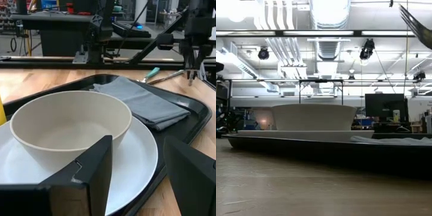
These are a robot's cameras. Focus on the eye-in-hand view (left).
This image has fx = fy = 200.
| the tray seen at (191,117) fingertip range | 0.356 metres |
